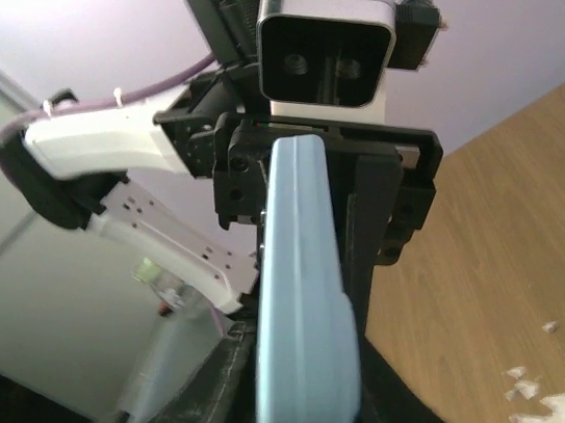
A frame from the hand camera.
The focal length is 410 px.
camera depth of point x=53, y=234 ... 0.932 m
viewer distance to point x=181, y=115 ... 0.283 m
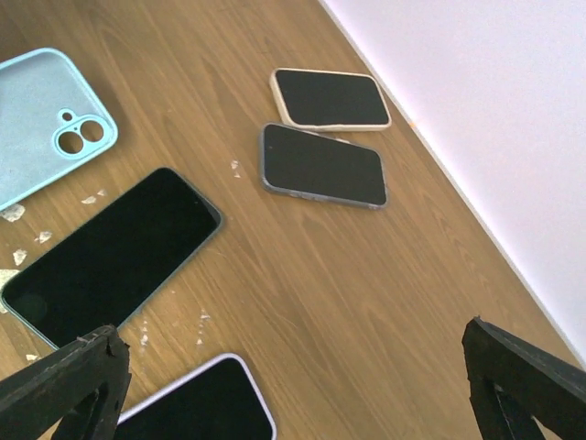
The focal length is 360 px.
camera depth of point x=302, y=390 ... 0.289 m
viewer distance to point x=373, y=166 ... 0.401 m
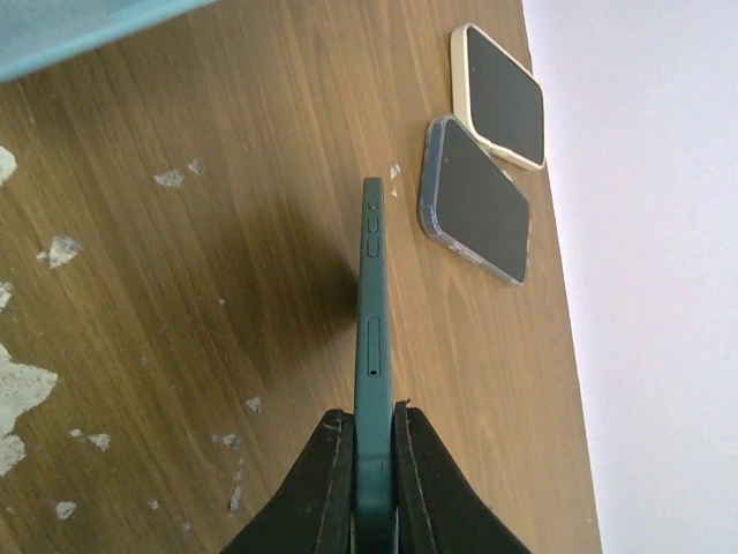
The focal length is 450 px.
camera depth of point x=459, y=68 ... 0.285 m
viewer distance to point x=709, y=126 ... 0.374 m
